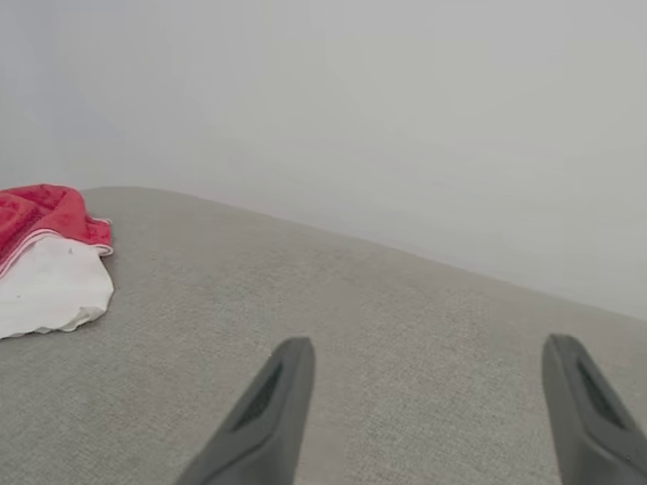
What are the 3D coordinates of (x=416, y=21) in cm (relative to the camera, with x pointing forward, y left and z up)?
(56.7, -9.4, 22.3)

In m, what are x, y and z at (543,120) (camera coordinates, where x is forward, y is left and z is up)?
(0.534, -0.216, 0.121)

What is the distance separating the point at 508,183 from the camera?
0.578 metres

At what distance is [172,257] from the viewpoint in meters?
0.487

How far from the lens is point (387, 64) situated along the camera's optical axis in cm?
60.2

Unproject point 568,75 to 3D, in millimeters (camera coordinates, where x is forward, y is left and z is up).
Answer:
(507, -230, 158)

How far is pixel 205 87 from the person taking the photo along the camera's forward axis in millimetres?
751

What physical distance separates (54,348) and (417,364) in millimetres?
229

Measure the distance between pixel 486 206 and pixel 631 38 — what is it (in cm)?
21.6

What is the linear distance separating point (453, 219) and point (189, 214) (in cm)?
27.8

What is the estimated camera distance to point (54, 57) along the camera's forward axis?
89.0 cm

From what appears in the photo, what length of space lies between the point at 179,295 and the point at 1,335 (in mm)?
111

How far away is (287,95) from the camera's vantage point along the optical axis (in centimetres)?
68.6

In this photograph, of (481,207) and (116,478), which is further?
(481,207)

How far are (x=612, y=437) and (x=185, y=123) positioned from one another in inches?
30.66

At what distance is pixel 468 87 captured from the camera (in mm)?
563

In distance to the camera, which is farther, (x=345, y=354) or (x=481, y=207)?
(x=481, y=207)

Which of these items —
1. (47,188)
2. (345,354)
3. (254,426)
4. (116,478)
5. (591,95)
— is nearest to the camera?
(254,426)

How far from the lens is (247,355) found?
36.3 centimetres

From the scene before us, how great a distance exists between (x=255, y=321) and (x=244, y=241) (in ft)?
0.428

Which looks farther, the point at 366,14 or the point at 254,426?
the point at 366,14

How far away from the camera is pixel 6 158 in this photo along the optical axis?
3.264 feet

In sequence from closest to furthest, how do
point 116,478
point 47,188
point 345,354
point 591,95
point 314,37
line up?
point 116,478
point 345,354
point 591,95
point 47,188
point 314,37
